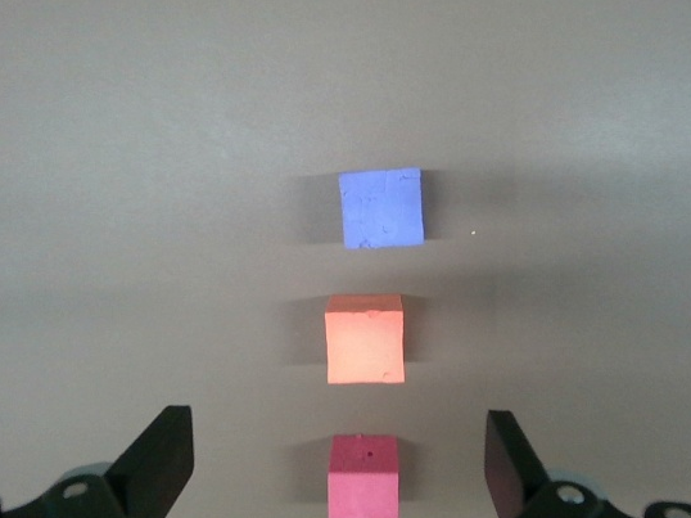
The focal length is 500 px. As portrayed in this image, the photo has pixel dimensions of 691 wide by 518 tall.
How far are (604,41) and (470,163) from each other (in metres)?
0.151

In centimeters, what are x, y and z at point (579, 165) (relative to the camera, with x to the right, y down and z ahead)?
(20.5, -8.2, 42.3)

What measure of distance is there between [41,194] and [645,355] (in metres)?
0.568

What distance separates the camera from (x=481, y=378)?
46.2 centimetres

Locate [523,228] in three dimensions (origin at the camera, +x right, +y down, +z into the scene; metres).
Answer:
(0.159, -0.028, 0.435)

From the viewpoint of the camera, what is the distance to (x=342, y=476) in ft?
1.389

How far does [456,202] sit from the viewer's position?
43.4 cm

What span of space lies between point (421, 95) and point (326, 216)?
132mm

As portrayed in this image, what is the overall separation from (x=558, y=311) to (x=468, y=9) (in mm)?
276

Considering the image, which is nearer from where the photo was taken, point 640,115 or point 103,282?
point 640,115

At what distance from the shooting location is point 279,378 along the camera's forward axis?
18.55 inches

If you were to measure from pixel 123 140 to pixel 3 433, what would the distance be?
307mm

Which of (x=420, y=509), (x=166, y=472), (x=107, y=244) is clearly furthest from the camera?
(x=420, y=509)

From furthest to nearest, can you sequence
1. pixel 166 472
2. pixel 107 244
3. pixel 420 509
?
pixel 420 509, pixel 107 244, pixel 166 472

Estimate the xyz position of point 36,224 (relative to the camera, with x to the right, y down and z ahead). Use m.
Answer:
(-0.275, -0.031, 0.455)

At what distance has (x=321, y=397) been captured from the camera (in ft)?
1.551

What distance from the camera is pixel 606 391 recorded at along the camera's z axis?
1.501 feet

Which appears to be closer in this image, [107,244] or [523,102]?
[523,102]

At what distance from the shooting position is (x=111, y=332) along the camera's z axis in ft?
1.544

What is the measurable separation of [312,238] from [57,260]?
0.232m

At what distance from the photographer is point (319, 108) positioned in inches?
16.75

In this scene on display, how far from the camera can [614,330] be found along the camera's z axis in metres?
0.447

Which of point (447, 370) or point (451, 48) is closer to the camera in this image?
point (451, 48)
